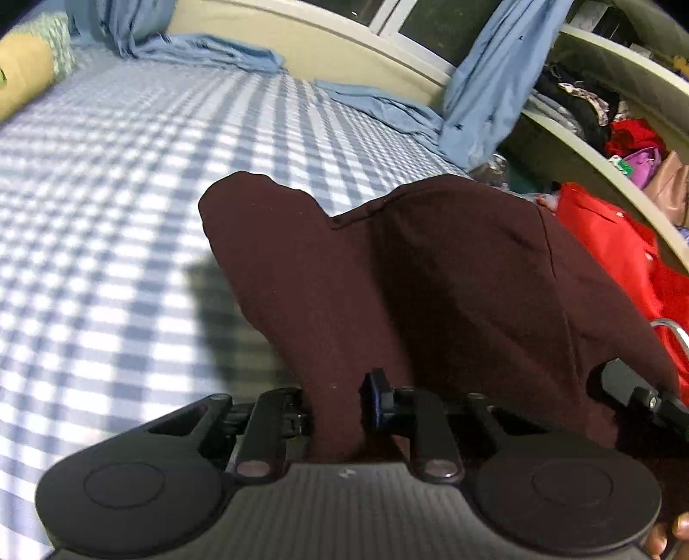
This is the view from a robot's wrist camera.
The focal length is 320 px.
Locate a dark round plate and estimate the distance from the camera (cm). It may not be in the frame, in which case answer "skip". skip
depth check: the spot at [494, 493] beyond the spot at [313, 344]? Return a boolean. false
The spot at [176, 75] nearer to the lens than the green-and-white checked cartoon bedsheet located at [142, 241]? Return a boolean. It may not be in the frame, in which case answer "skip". skip
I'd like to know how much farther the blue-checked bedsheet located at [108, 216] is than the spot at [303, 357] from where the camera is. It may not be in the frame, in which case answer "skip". Close to 11.4cm.
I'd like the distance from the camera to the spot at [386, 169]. About 65.7cm.
